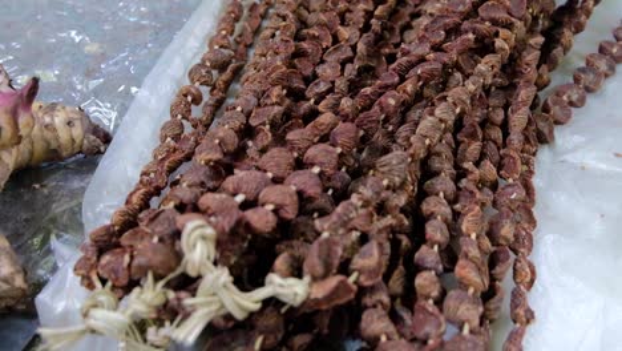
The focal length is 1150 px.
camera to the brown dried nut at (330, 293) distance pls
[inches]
18.4 in
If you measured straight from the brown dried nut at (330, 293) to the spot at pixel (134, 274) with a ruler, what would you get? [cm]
8.4 cm
